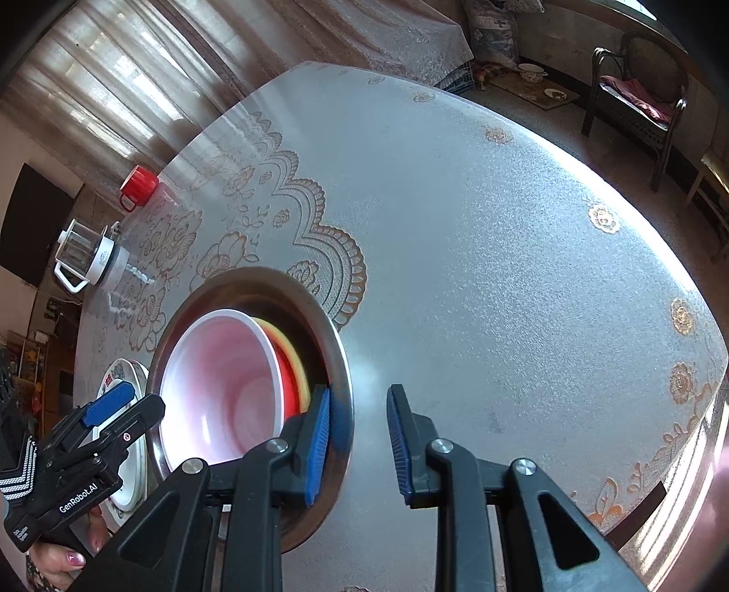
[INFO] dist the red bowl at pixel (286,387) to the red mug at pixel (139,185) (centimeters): 71.6
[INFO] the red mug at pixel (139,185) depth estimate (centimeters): 47.4
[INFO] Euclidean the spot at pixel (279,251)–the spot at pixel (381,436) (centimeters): 17.0
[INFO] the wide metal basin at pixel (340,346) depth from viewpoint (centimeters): 11.6
